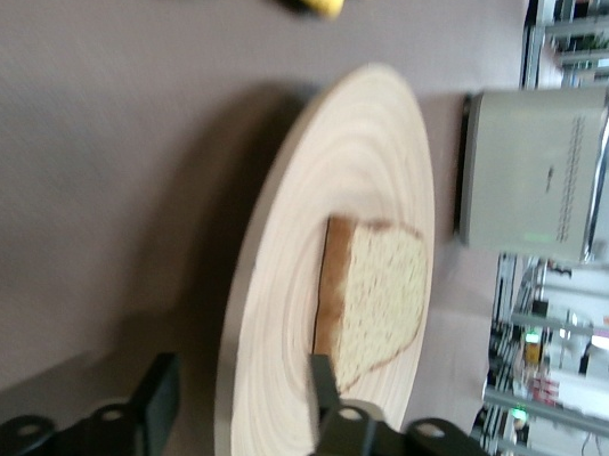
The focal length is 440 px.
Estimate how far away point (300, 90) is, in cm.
26.6
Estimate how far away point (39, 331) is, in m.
0.15
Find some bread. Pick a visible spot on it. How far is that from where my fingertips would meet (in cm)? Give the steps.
Where the fingertips would meet: pixel (242, 394), depth ≈ 16.4 cm
Bread: pixel (372, 293), depth ≈ 31.5 cm
Forward = object depth - fingertip depth = 31.5 - 16.4 = 15.1 cm
Right of the fingertips ≈ 8.3 cm
Down from the fingertips ≈ -1.5 cm
Distance = √(forward² + right² + down²) = √(15.1² + 8.3² + (-1.5)²) = 17.3 cm
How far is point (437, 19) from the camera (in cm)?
48.7
